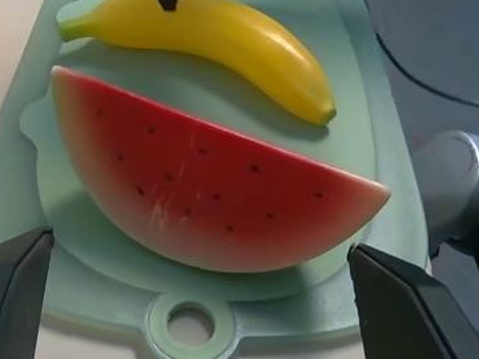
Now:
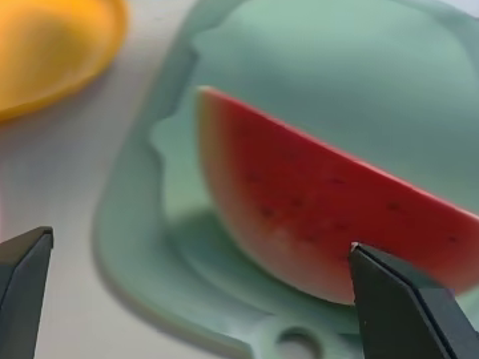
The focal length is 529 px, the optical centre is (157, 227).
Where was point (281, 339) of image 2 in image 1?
[172, 317]
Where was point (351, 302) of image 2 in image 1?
[236, 269]
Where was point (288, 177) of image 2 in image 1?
[154, 152]
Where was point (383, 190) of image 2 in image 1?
[247, 154]
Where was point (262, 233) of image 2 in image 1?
[139, 212]
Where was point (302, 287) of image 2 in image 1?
[187, 261]
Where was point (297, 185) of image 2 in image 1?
[164, 159]
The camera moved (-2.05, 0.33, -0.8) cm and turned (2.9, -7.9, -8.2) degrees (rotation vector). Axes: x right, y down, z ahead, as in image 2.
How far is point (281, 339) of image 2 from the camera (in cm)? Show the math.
Match in image 1: (172, 317)
Lens distortion: small
With the camera's turn undone = (172, 317) rotated by (-2.9, 7.9, 8.2) degrees = (231, 353)
Disparity in x = 231 − 281 = -50 px
Pixels from centre = 231 − 157 = 74 px
Depth = (focal length × move right − pixels from centre × move ahead) ÷ disparity = (529 × (-2.05) − 74 × (-0.8)) ÷ (-50) = (-1084.45 − (-59.2)) ÷ (-50) = -1025.25 ÷ (-50) = 20.5 cm
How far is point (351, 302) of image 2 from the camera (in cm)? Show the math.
Match in image 1: (236, 269)
Lens distortion: small
With the camera's turn undone = (236, 269) rotated by (-2.9, 7.9, 8.2) degrees = (304, 314)
Disparity in x = 304 − 351 = -47 px
Pixels from centre = 304 − 157 = 147 px
Depth = (focal length × move right − pixels from centre × move ahead) ÷ disparity = (529 × (-2.05) − 147 × (-0.8)) ÷ (-47) = (-1084.45 − (-117.6)) ÷ (-47) = -966.85 ÷ (-47) = 20.6 cm
